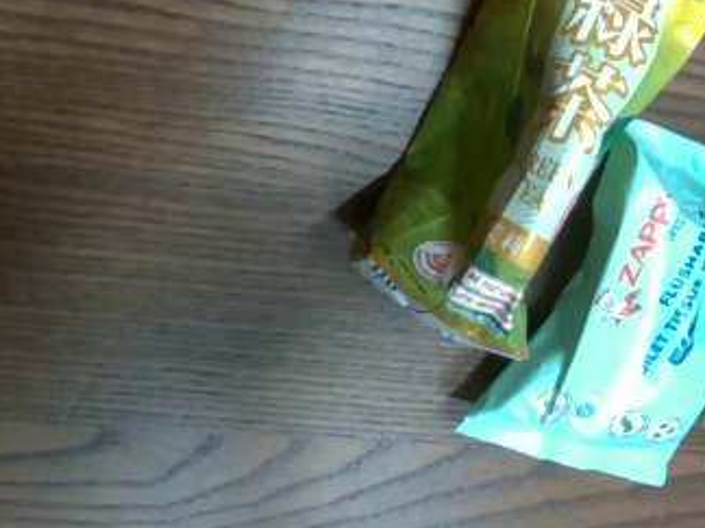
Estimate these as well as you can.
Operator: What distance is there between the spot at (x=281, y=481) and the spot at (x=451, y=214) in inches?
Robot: Roughly 5.0 inches
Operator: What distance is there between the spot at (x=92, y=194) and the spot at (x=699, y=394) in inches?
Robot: Roughly 8.3 inches
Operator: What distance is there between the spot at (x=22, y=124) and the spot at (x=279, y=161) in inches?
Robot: Roughly 3.1 inches
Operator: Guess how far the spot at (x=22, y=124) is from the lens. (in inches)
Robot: Roughly 8.4 inches
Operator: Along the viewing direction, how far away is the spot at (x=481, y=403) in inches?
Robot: Roughly 9.7 inches
